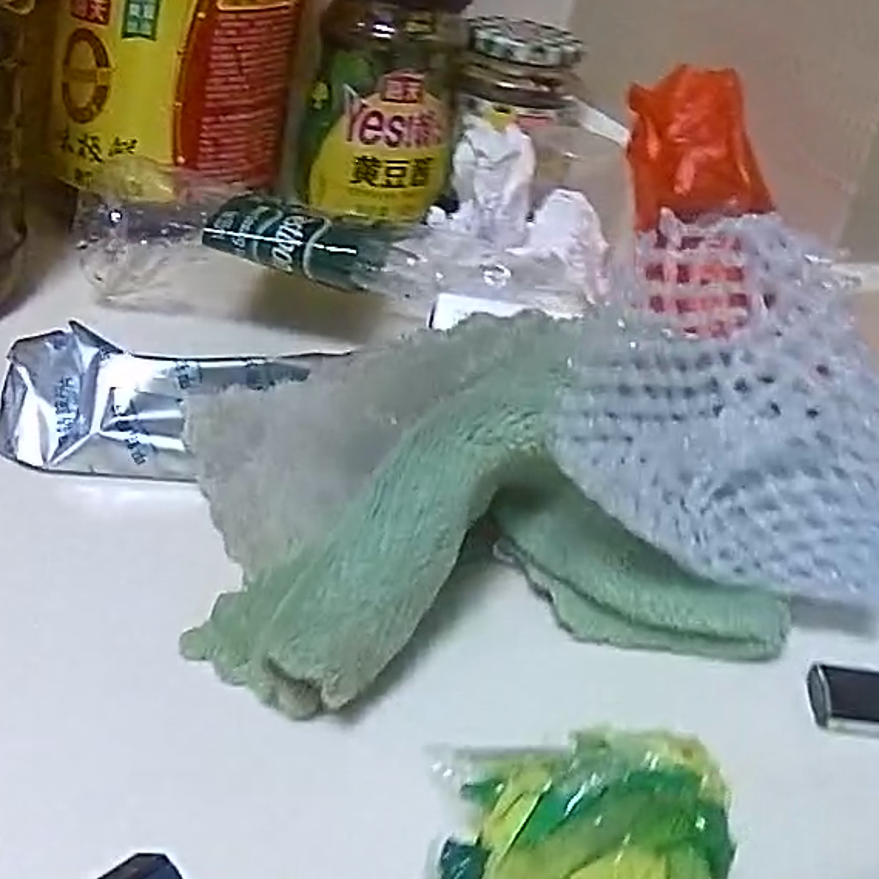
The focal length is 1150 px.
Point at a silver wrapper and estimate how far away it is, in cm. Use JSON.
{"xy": [87, 406], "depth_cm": 33.1}
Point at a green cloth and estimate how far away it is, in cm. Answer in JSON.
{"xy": [309, 629], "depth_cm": 25.5}
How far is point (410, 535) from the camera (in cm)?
26.9
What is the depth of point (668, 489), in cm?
29.0
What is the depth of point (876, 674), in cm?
32.7
